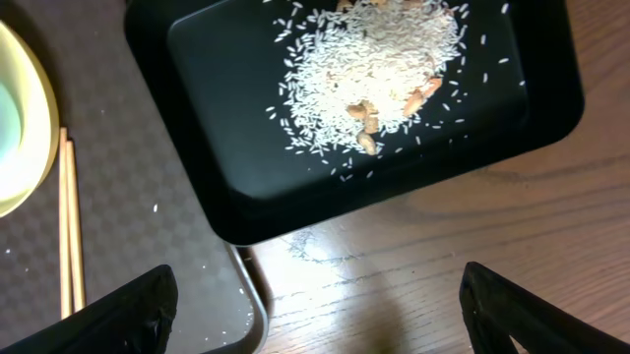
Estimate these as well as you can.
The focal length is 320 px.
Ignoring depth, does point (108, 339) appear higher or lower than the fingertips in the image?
In the image, point (108, 339) appears lower than the fingertips.
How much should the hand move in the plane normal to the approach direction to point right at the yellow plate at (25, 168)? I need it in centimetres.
It's 24.0cm left and 3.3cm down in the gripper's frame.
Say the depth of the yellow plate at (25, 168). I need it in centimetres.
I'd say 26.3cm.
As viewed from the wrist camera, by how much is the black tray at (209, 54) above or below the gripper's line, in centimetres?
A correction of 5.4cm up.
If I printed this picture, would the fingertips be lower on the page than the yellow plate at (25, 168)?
Yes.
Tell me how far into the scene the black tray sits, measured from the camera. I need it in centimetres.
Roughly 24.5cm.
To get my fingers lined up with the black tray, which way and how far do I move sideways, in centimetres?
8.1cm left or so.
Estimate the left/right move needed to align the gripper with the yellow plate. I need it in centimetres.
It's 24.0cm left.
